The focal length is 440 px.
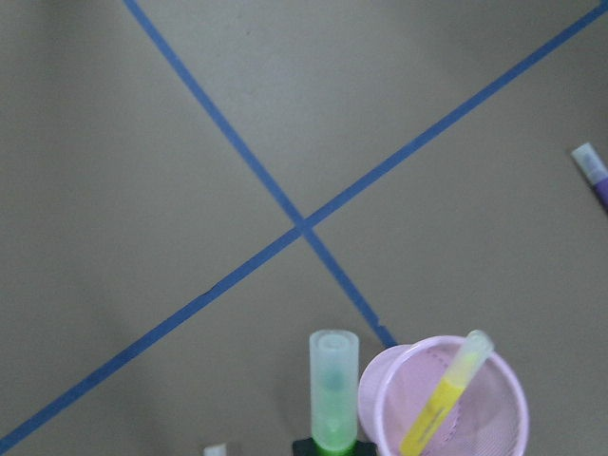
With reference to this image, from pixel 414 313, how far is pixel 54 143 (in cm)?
34.6

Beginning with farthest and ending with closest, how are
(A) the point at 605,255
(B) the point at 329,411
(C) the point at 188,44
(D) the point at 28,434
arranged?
(C) the point at 188,44 → (A) the point at 605,255 → (D) the point at 28,434 → (B) the point at 329,411

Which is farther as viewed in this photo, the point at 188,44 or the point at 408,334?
the point at 188,44

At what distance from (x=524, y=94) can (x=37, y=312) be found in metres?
0.470

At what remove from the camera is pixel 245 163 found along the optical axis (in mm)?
391

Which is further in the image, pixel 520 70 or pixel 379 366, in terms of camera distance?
pixel 520 70

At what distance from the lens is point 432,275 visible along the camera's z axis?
37.1 centimetres

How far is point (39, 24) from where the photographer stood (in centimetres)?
41.9

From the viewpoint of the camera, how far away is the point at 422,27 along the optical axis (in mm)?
430

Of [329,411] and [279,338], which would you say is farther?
[279,338]

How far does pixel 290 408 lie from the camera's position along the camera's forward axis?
0.342 meters

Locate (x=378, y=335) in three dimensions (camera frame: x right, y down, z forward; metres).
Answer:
(0.060, 0.086, 0.358)

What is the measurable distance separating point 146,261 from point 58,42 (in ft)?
0.764

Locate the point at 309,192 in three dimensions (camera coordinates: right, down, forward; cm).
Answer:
(0.5, -3.3, 38.6)

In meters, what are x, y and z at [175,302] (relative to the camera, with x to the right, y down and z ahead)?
(-0.105, 0.059, 0.360)

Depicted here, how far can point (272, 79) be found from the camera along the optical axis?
1.352 ft

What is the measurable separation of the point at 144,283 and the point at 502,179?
0.322 metres

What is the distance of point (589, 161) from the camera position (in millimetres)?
400

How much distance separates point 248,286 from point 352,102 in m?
0.194

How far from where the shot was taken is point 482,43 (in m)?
0.428

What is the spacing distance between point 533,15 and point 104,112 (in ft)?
1.392

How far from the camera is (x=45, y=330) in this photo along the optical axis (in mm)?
352

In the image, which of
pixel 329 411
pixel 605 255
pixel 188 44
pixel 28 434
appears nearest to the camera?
pixel 329 411
